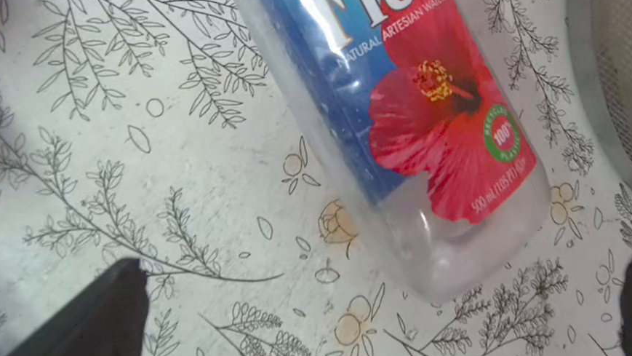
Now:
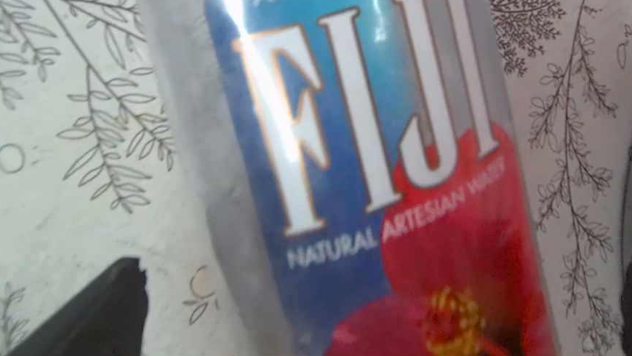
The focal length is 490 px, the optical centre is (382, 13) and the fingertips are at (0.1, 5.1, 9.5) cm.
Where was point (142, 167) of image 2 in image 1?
[236, 97]
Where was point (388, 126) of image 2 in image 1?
out of view
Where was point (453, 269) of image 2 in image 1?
[427, 51]
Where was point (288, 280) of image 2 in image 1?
[339, 76]
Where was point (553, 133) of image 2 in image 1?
[505, 20]
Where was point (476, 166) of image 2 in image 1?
out of view
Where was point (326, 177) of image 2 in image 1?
[346, 13]
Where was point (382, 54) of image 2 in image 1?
out of view
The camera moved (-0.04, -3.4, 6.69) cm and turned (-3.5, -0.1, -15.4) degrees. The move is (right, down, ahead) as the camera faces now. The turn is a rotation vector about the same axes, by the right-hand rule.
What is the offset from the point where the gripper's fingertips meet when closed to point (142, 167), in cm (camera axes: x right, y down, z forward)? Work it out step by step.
Match in image 1: (236, 97)
Lens distortion: small
Corrected for the turn = (236, 97) rotated by (3.5, 0.1, 15.4) degrees = (225, 26)
Shift in y = 26 − 167 = -141 px
Pixels from centre = 26 − 13 = 13 px
Depth = (focal length × move down − pixels from centre × move ahead) ÷ shift = (490 × (-3.4) − 13 × 6.69) ÷ (-141) = (-1666 − 86.97) ÷ (-141) = -1752.97 ÷ (-141) = 12.4 cm
Right of the camera ≈ -6.1 cm
Down from the camera ≈ 3.7 cm
From the fingertips = (right, down, depth) − fingertips = (-6.1, 3.7, 12.4) − (0.1, 5.1, 9.5) = (-6.2, -1.4, 2.9) cm
Is that point where the fingertips would close? no
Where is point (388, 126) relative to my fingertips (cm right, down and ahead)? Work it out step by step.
Match in image 1: out of view, so can't triangulate
Depth by eye ≈ 7.6 cm
Right of the camera = (x − centre x) × depth ÷ focal length = (388 − 382) × 7.6 ÷ 490 = 0.1 cm
Down from the camera = (y − centre y) × depth ÷ focal length = (126 − 13) × 7.6 ÷ 490 = 1.8 cm
From the fingertips = (right, down, depth) − fingertips = (0.1, 1.8, 7.6) − (0.1, 5.1, 9.5) = (0.0, -3.3, -1.9) cm
Is that point where the fingertips would close? no
